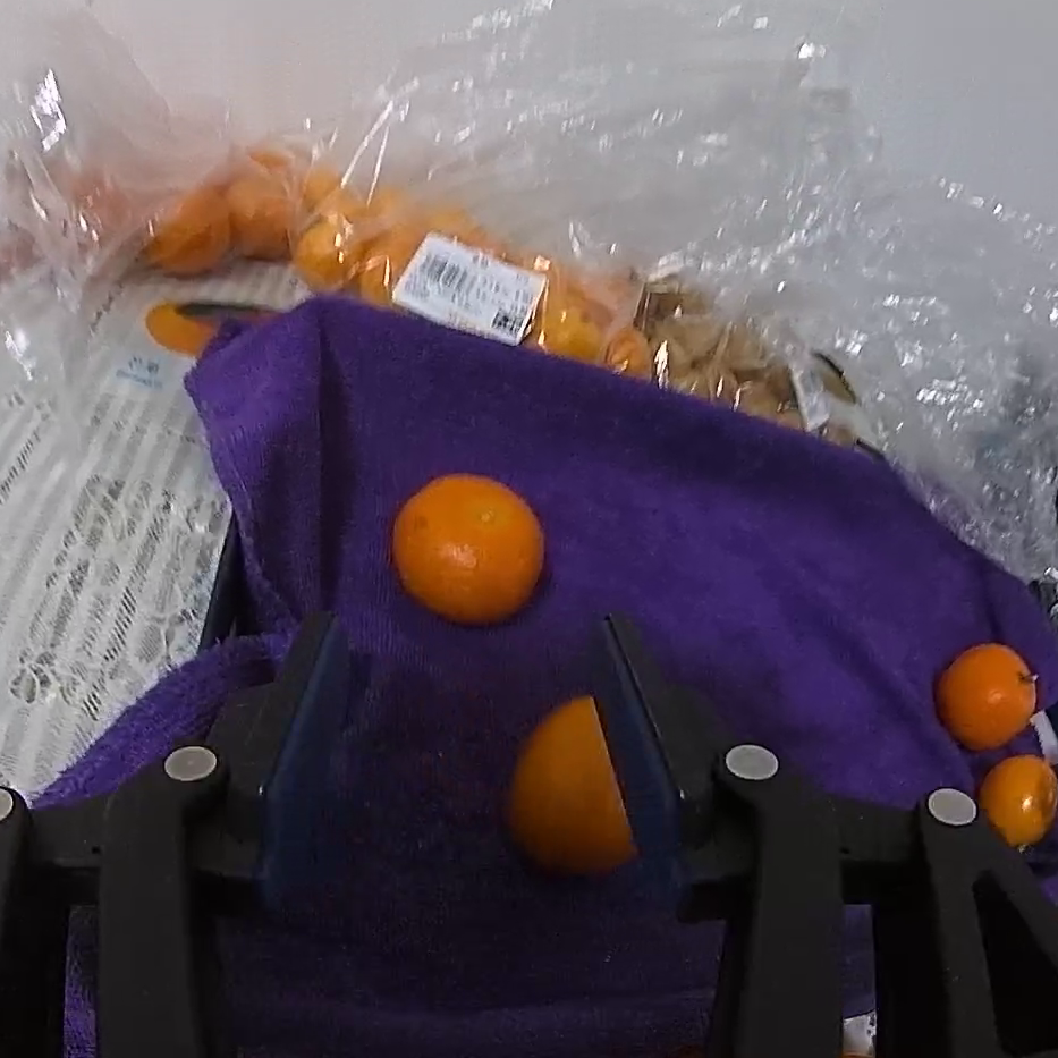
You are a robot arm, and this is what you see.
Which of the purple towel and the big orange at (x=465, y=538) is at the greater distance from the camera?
The more distant is the purple towel.
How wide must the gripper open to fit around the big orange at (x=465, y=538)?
Something like 4.0 cm.
